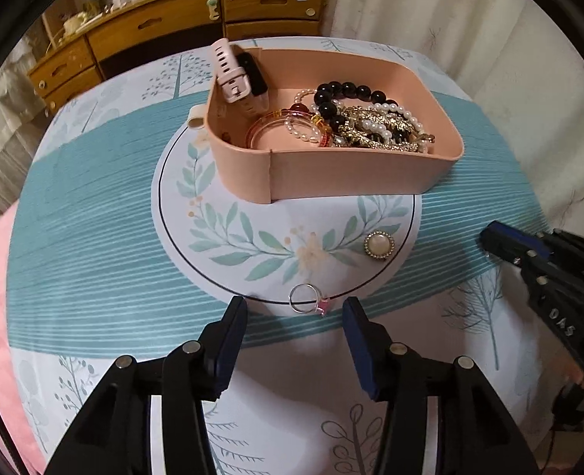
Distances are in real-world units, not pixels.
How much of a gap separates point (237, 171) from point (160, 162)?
84 mm

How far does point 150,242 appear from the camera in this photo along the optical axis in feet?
0.444

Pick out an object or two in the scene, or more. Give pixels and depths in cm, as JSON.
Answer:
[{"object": "pink tray", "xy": [332, 174], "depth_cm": 13.1}, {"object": "pearl brooch", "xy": [379, 245], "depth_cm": 14.3}, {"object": "pink watch", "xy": [231, 74], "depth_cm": 12.7}, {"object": "pink stone", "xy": [307, 299], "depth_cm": 13.0}]

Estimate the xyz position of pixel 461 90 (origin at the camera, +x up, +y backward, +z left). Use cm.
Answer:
(24.5, -25.9, -27.9)

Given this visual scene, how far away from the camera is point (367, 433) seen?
10.1 centimetres

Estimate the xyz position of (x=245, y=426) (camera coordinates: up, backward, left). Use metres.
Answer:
(-0.106, -0.100, 0.026)

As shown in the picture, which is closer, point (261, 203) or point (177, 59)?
point (261, 203)

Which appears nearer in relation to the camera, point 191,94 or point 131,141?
point 131,141

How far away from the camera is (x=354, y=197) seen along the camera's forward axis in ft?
0.514

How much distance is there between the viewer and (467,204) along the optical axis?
16.6 centimetres

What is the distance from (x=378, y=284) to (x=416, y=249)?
0.040 m

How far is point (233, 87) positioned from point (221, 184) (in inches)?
2.69

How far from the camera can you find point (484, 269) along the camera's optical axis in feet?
0.475

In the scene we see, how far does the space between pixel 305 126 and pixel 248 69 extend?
0.070 m

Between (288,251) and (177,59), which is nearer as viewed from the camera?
(288,251)

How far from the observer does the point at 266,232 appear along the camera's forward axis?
143mm

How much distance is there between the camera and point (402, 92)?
0.602 feet

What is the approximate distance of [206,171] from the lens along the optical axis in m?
0.157
